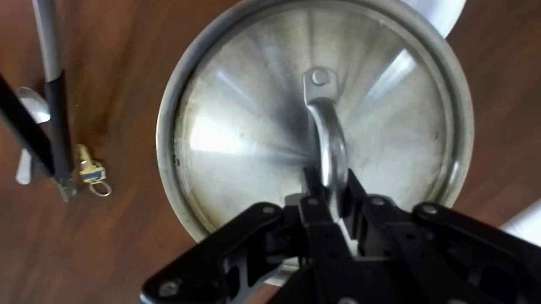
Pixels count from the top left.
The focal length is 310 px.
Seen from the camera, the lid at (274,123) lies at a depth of 0.188 meters.
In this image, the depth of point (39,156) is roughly 0.291 meters.
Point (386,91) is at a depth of 0.188 meters.
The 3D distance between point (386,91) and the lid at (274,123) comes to 0.070 meters.
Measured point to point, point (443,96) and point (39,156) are 0.342 meters apart.
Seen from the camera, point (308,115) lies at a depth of 0.185 meters.
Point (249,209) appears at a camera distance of 0.121 meters.
